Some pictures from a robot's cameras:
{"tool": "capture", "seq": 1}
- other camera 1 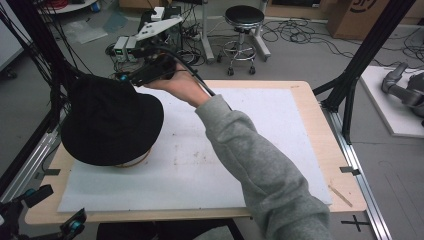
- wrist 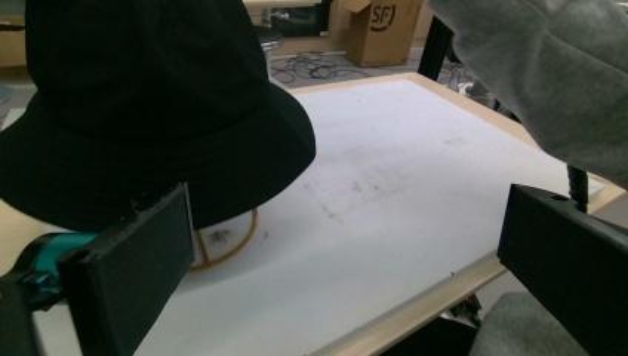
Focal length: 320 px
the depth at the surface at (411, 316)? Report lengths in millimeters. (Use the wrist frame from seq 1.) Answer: 333 mm
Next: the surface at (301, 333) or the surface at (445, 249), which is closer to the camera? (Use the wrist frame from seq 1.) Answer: the surface at (301, 333)
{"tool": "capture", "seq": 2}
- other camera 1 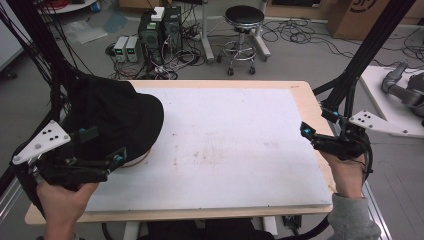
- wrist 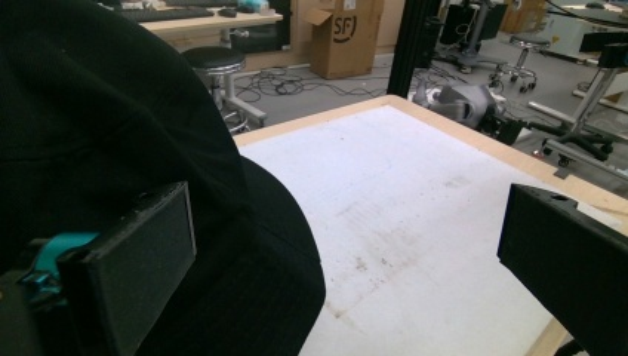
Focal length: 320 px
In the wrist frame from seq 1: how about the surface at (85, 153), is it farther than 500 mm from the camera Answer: no
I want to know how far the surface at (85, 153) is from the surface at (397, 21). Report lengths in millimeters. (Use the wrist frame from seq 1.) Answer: 2919 mm
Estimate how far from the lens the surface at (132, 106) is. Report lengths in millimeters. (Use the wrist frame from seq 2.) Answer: 135 mm
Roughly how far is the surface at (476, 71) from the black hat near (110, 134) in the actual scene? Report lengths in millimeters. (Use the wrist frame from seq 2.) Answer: 3834 mm
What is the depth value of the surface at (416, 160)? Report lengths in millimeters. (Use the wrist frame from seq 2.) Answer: 608 mm
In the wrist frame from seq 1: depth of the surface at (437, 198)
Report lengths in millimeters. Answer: 485 mm
